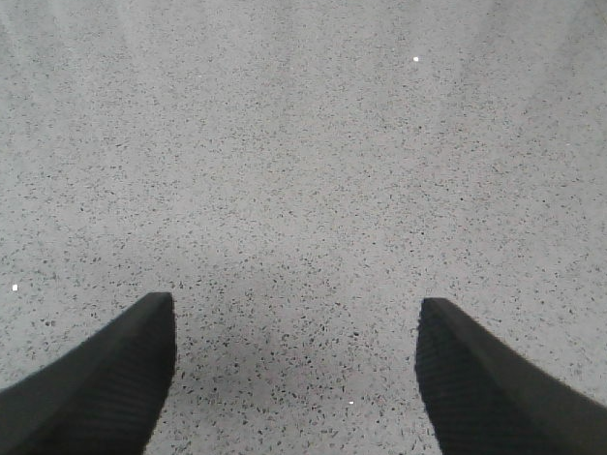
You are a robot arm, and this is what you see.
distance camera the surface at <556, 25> 0.556 meters.
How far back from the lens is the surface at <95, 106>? 0.432 meters.
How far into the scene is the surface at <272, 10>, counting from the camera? 0.541 meters.
